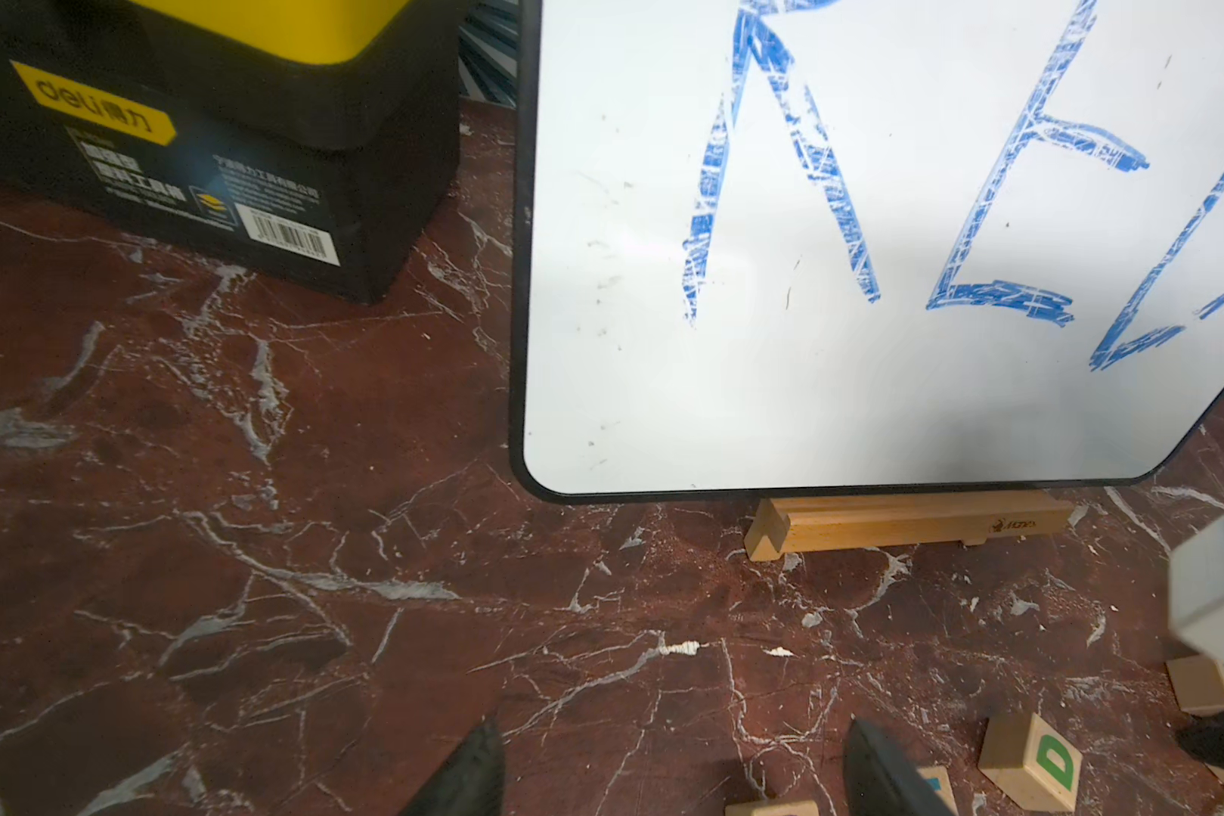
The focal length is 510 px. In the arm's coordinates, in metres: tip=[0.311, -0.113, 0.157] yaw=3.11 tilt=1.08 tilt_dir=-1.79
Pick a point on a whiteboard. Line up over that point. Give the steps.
Whiteboard: at (907, 243)
Going straight down, the gripper lands at: (557, 774)
Error right in the image: about 0.089 m
Error up in the image: about 0.158 m
Image right, in the arm's axes = (cos(yaw), sin(yaw)) = (cos(3.11), sin(3.11)) = (-1.000, 0.032)
Image up, in the arm's axes = (-sin(yaw), cos(yaw)) = (-0.032, -1.000)
Move = error right * image right + error up * image up = 0.089 * (-1.000, 0.032) + 0.158 * (-0.032, -1.000) = (-0.094, -0.155) m
Target = tip + move = (0.311, -0.113) + (-0.094, -0.155) = (0.217, -0.268) m
Distance to move = sqrt((-0.094)^2 + (-0.155)^2) = 0.181 m
Lined up to begin with (within 0.02 m)? 0.181 >= 0.02, so no
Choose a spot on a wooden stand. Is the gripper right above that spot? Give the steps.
Wooden stand: at (796, 524)
Going straight down, the gripper lands at: (557, 774)
Error right in the image: about 0.086 m
Error up in the image: about 0.090 m
Image right, in the arm's axes = (cos(yaw), sin(yaw)) = (cos(3.11), sin(3.11)) = (-1.000, 0.032)
Image up, in the arm's axes = (-sin(yaw), cos(yaw)) = (-0.032, -1.000)
Move = error right * image right + error up * image up = 0.086 * (-1.000, 0.032) + 0.090 * (-0.032, -1.000) = (-0.089, -0.087) m
Target = tip + move = (0.311, -0.113) + (-0.089, -0.087) = (0.222, -0.200) m
Distance to move = sqrt((-0.089)^2 + (-0.087)^2) = 0.124 m
Lined up (within 0.02 m)? 0.124 >= 0.02, so no
